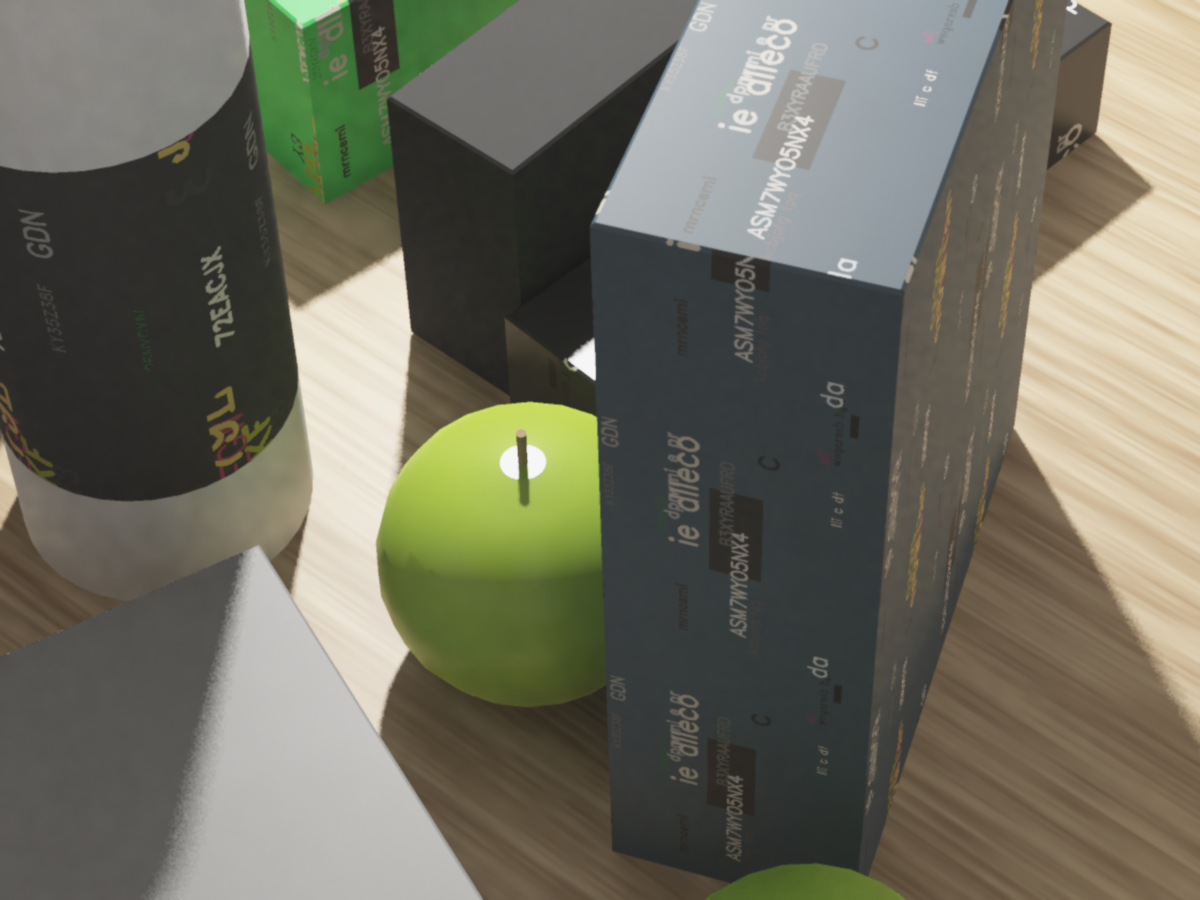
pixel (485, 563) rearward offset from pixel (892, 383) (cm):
13.3
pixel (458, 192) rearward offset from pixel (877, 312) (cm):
21.4
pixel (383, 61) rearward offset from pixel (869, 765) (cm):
18.0
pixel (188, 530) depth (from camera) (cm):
73.0
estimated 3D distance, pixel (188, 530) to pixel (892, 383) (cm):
24.4
